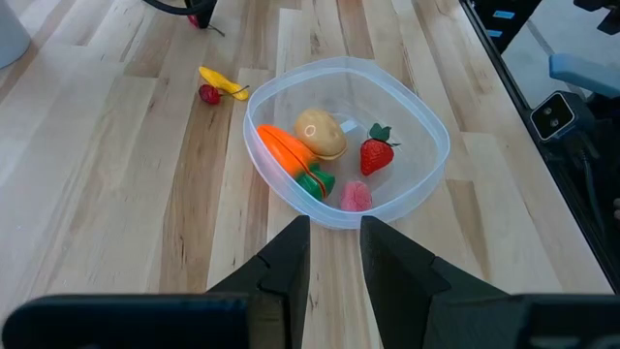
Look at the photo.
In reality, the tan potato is 3.6 cm wide.
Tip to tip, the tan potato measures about 5.6 cm.
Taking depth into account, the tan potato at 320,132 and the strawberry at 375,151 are 5.5 cm apart.
